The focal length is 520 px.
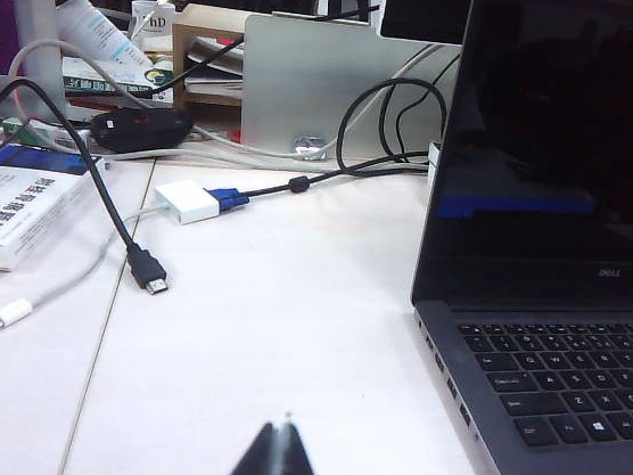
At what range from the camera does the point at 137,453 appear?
0.267m

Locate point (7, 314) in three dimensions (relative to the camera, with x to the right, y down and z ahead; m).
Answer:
(-0.198, 0.050, 0.338)

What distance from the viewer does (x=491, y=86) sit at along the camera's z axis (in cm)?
32.2

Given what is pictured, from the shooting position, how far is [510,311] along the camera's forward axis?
1.290 feet

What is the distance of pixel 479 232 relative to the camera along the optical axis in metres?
0.369

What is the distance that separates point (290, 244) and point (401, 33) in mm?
207

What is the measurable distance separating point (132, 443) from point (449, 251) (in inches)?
9.33

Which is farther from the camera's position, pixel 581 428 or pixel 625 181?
pixel 625 181

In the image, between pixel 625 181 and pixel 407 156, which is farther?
pixel 407 156

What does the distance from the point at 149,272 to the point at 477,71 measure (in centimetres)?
26.6

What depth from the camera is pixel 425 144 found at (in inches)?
26.32

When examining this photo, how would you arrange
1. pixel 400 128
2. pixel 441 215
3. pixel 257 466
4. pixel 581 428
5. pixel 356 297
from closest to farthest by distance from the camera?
pixel 257 466 → pixel 581 428 → pixel 441 215 → pixel 356 297 → pixel 400 128

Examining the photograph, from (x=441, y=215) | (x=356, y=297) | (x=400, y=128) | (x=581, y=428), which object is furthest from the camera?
(x=400, y=128)

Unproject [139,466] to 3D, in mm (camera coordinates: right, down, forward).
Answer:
(-88, 113, 260)

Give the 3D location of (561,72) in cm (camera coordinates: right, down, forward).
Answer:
(15.6, -10.5, 32.5)

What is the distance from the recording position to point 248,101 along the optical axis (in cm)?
63.2

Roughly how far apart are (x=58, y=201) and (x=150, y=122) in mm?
188

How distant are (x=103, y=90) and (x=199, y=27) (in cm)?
13.9

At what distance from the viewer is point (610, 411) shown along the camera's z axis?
310 mm

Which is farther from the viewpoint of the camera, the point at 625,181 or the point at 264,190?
the point at 264,190

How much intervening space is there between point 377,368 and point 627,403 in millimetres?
155

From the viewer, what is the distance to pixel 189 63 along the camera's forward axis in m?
0.660

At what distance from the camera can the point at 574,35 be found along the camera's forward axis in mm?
316
